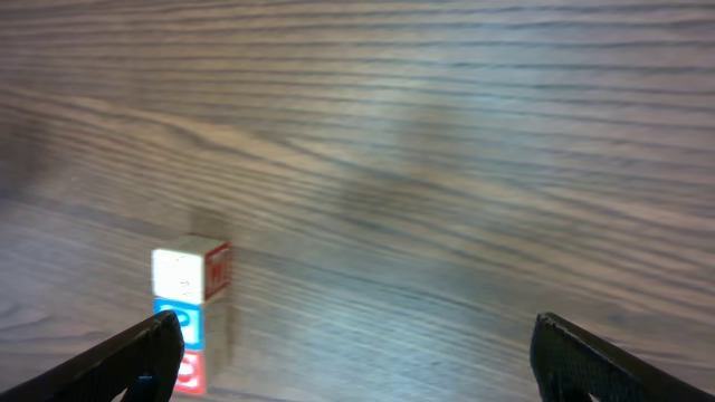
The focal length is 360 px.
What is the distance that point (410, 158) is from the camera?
19.8cm

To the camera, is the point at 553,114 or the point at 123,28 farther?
the point at 123,28

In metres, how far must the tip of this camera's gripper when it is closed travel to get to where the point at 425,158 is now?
0.123

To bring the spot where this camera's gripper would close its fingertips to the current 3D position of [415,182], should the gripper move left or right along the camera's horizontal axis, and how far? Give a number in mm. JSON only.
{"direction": "right", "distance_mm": 34}

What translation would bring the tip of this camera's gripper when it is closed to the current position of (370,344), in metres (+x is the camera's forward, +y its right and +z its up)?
(0.127, 0.010, -0.054)

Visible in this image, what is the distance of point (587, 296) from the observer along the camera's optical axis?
0.191 metres

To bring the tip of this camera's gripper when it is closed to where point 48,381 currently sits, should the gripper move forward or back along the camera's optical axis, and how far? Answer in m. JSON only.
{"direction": "back", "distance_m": 0.035}

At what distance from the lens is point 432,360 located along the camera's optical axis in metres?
0.215

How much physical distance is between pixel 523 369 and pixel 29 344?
1.186 feet

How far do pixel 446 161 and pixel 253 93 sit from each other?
0.117 meters

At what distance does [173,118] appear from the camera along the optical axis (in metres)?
0.223

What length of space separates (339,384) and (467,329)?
9.0cm

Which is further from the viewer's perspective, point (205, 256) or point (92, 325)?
point (92, 325)

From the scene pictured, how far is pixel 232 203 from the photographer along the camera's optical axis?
225 mm

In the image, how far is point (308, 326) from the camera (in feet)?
0.750

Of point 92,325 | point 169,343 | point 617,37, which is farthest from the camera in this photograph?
point 92,325

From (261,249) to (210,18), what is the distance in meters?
0.139

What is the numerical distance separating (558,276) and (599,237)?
0.029 meters

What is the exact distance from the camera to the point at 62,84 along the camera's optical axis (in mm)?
236

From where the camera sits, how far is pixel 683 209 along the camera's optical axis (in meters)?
0.175

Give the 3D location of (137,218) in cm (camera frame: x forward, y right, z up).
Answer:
(24.1, -14.5, -1.3)

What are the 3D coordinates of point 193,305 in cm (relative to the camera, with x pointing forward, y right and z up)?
(20.7, -9.2, -6.1)

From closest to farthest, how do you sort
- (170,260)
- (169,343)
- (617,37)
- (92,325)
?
(169,343), (617,37), (170,260), (92,325)

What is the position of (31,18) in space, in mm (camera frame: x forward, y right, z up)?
(232, -208, 117)

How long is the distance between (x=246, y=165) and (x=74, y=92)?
5.10 inches

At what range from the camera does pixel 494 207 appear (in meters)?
0.193

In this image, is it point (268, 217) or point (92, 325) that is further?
point (92, 325)
